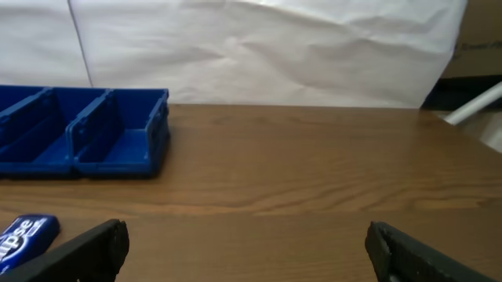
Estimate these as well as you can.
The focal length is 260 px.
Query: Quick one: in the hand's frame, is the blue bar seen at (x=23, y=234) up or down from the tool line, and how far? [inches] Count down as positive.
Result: 4.6
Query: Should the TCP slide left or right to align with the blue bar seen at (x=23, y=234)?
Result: left
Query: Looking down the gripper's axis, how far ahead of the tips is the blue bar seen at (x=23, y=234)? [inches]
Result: 3.7
